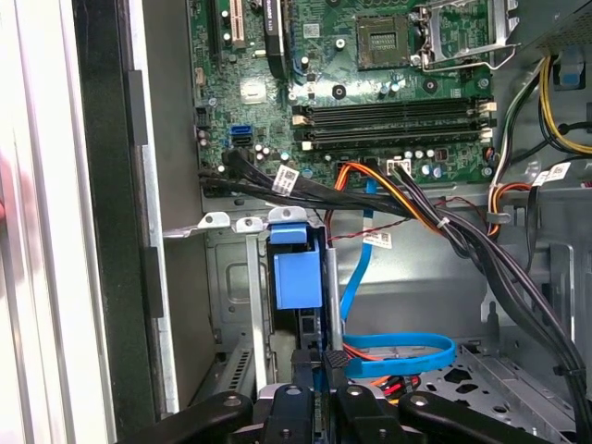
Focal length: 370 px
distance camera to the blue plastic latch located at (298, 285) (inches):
6.8
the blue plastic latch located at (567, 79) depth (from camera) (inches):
12.1
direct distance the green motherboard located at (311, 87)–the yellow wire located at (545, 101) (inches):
7.1
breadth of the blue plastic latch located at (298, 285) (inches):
0.8
